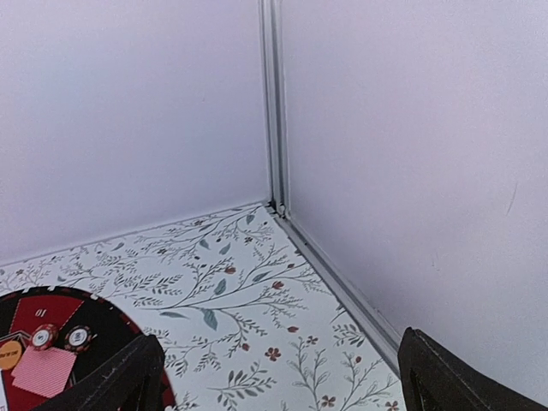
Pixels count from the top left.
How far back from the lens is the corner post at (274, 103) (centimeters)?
49.3 cm.
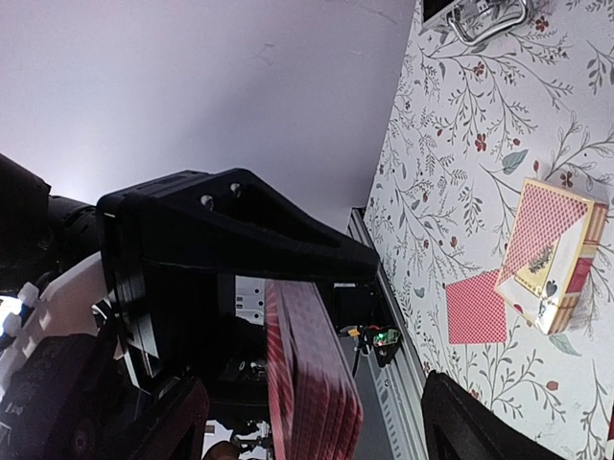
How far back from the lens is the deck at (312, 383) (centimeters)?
6.8 cm.
